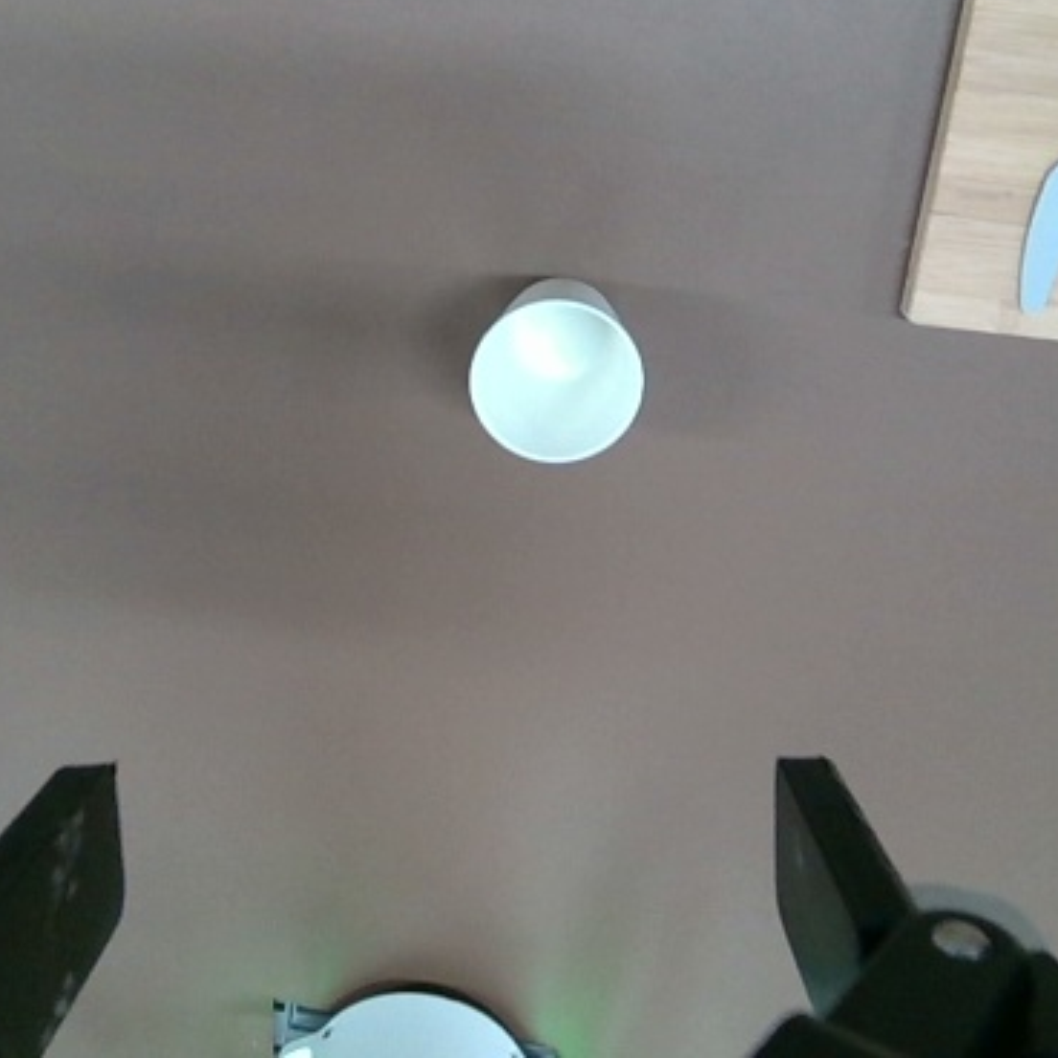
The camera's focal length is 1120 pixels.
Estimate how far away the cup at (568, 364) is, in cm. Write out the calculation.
True size ≈ 8.6 cm
Opposite edges: (496, 437), (616, 317)
Size in the image = √((616 − 496)² + (437 − 317)²) = 170 px
Depth = focal length × true size / size in the image = 1120 × 8.6 / 170 = 56.7 cm
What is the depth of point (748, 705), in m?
0.644
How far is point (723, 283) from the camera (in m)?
0.563
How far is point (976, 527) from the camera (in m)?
0.597
